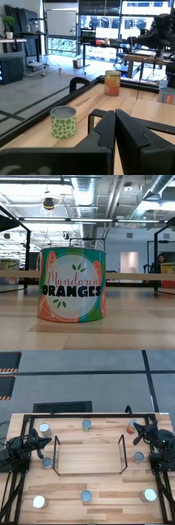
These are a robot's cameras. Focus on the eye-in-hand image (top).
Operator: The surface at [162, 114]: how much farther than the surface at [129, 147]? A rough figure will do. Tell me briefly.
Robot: 35 centimeters farther.
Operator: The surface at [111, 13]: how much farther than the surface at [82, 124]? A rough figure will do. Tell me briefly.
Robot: 394 centimeters farther.
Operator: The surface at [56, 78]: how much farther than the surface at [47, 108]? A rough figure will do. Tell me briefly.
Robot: 307 centimeters farther.
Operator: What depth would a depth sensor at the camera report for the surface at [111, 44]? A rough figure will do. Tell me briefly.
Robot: Depth: 383 centimeters.
